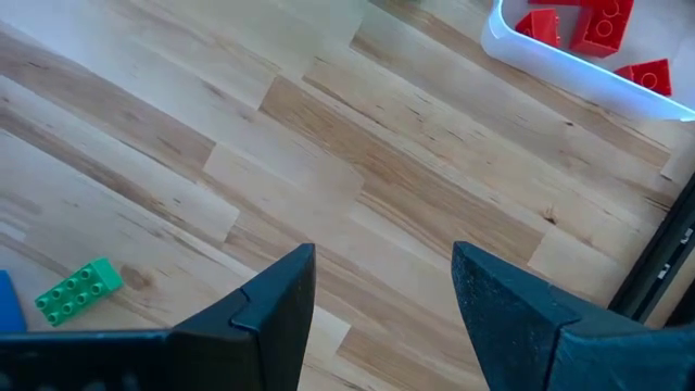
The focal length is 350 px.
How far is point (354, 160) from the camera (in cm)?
32.7
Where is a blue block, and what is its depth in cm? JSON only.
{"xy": [13, 325], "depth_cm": 33.4}
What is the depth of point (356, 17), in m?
0.320
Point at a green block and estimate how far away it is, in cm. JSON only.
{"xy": [95, 280], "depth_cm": 31.7}
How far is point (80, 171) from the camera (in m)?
0.330
